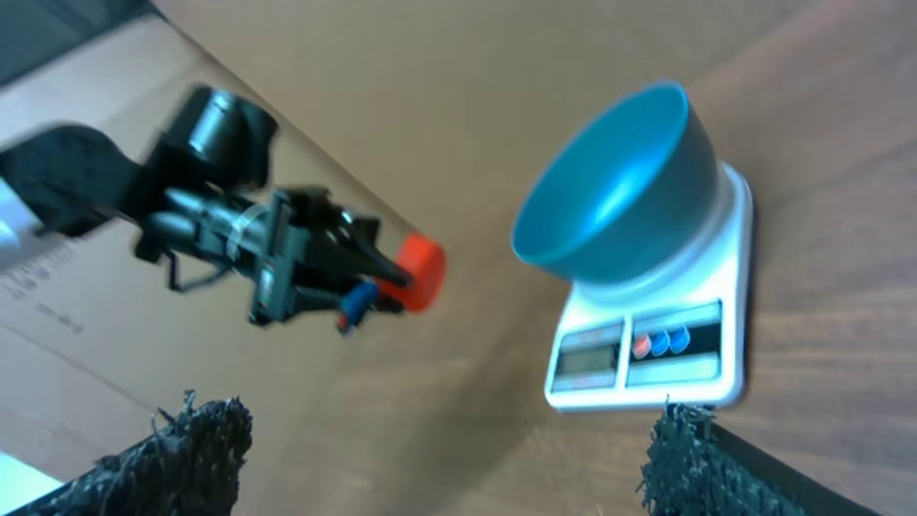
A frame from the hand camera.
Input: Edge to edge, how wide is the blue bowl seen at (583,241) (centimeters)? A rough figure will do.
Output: The width of the blue bowl seen at (583,241) is 14 cm.
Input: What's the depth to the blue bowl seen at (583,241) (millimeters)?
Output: The z-distance from the camera to the blue bowl seen at (583,241) is 296 mm.
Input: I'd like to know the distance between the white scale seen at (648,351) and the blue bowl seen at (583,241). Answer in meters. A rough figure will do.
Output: The actual distance between the white scale seen at (648,351) and the blue bowl seen at (583,241) is close to 0.09 m.
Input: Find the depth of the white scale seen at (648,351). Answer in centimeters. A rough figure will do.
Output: The estimated depth of the white scale seen at (648,351) from the camera is 31 cm.
